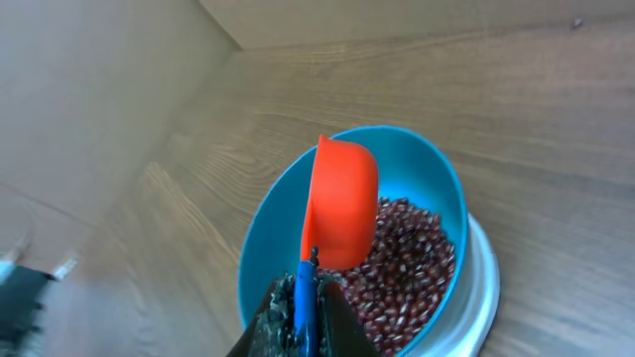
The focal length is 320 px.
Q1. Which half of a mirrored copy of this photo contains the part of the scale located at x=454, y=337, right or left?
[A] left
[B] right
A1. [A] left

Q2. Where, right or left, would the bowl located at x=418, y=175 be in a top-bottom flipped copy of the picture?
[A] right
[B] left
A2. [A] right

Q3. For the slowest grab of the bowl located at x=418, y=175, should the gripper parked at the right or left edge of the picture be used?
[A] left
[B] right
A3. [A] left

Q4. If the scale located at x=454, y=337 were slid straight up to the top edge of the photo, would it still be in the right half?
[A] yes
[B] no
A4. [A] yes

